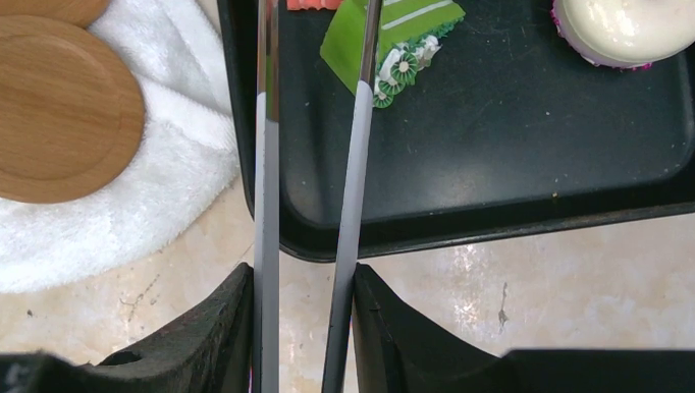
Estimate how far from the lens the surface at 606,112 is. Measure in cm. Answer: Depth: 23.3 cm.
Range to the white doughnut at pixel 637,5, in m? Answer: Looks like 0.202 m.
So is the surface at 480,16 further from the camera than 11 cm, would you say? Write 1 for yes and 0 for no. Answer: 1
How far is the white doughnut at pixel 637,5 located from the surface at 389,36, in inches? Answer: I'd say 4.3 in.
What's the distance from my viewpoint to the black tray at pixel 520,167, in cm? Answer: Close to 23.3 cm.
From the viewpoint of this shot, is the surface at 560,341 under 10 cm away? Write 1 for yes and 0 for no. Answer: 0
